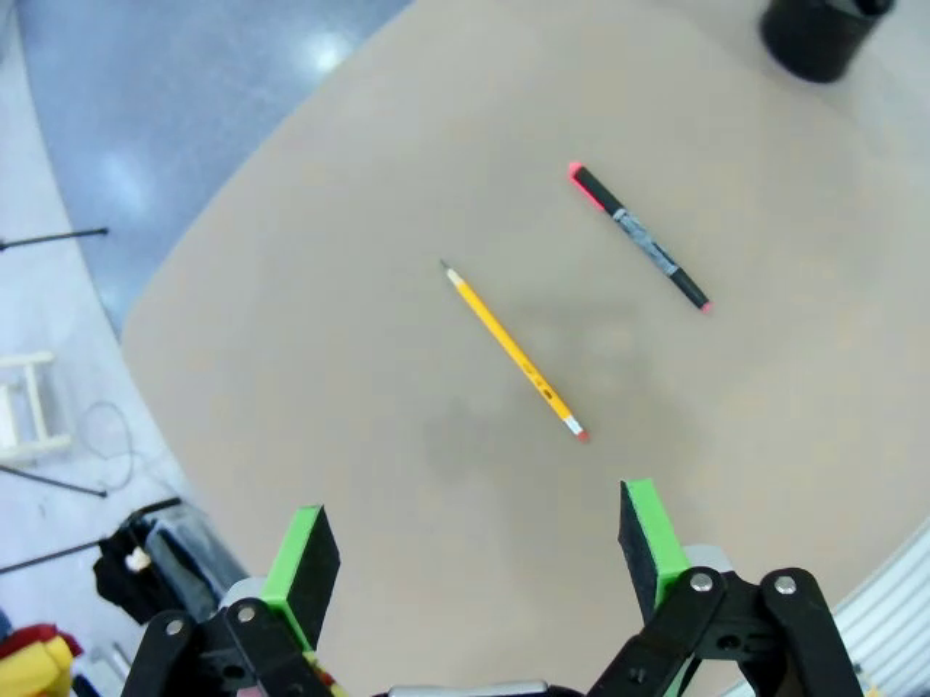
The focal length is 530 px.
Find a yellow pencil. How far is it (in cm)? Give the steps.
Pixel: (534, 376)
Endpoints: (440, 260), (586, 440)
Size in the image = sqrt((586 - 440)^2 + (440 - 260)^2) = 232 px
Physical size ≈ 16.5 cm
Depth = focal length * physical size / size in the image = 530 * 16.5 / 232 = 37.7 cm
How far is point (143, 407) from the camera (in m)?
1.634
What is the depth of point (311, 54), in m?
1.456
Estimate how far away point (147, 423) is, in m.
1.630
